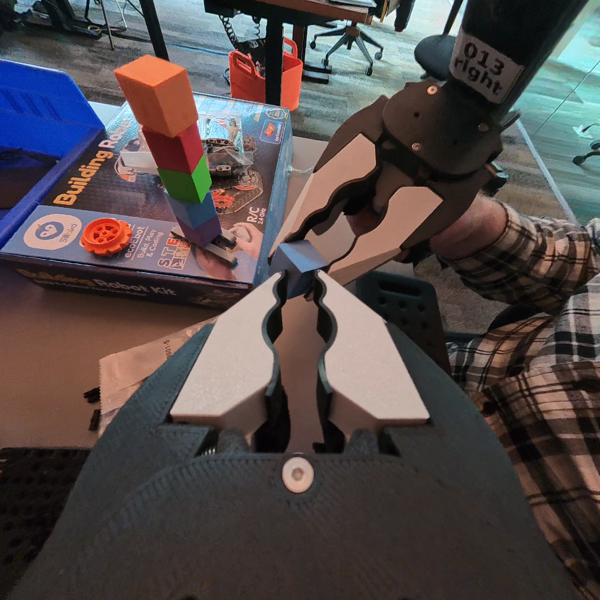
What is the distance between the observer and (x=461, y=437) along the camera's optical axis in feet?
0.19

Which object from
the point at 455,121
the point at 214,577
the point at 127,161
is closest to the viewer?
the point at 214,577

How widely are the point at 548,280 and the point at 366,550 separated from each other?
0.39 metres

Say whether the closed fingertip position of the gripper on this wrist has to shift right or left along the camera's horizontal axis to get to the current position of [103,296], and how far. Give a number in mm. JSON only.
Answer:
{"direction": "left", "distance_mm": 211}

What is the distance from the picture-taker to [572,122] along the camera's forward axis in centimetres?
223.4

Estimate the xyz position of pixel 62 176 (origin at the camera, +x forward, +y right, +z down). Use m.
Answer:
(0.277, -0.262, -0.136)

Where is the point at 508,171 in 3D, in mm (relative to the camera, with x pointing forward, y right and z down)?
(1764, 1464, -903)

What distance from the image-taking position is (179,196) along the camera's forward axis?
0.622 feet

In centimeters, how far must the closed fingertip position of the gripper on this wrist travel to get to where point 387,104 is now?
12.3

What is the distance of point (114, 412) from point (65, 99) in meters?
0.36

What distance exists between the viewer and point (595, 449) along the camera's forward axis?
0.18m

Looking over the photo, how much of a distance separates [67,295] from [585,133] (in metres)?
3.58

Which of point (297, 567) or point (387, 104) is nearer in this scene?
point (297, 567)

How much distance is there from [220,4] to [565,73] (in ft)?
12.72

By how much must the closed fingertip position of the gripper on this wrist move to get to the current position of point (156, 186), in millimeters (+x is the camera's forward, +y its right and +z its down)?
(122, -156, -107)

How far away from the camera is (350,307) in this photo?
0.336ft

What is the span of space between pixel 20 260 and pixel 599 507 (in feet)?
1.56

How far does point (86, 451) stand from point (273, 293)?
0.20 m

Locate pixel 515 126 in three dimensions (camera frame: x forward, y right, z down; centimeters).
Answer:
(209.6, 179.2, -144.6)

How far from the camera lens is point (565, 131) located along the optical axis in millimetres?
2146

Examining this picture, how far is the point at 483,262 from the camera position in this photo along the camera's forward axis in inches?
11.06

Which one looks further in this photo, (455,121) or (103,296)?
(103,296)

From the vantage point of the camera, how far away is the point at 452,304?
1.19 m

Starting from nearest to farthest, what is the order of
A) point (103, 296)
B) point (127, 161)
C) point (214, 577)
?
point (214, 577), point (127, 161), point (103, 296)

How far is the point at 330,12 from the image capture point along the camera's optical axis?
989 mm

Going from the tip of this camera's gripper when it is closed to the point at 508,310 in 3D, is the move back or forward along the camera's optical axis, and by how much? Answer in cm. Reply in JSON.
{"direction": "forward", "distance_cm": 31.7}

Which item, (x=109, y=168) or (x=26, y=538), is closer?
(x=26, y=538)
